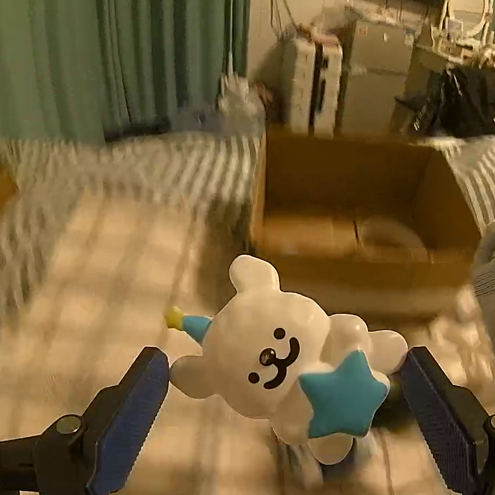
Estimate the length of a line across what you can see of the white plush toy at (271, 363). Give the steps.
Real span ≈ 4.1 cm
Endpoints: (245, 415), (306, 297)
Apparent span = √((306 − 245)² + (415 − 297)²) = 133 px
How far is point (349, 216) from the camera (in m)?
0.459
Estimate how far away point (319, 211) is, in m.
0.462
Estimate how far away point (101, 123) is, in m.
1.907
